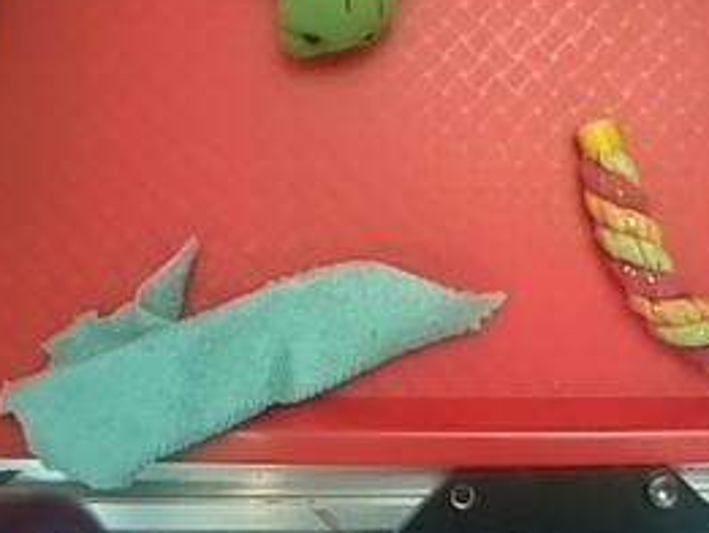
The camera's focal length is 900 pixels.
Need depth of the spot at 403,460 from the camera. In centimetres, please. 28 cm.
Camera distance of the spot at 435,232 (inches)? 11 in.
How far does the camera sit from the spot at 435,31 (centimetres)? 29 cm.
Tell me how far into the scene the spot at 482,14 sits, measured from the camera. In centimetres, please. 28 cm.
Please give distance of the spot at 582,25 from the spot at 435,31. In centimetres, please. 5 cm.
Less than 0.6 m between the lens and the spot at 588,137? Yes.
